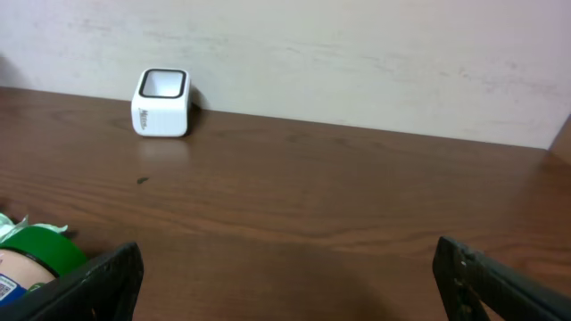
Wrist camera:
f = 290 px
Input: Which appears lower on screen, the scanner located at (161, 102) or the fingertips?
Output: the fingertips
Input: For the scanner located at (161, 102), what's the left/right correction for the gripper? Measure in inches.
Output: 7.7 to the left
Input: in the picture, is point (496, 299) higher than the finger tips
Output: no
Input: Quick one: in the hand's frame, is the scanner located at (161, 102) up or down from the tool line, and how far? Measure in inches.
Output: 1.4 down
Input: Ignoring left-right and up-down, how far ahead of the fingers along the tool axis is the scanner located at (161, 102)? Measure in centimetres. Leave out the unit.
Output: 38.1
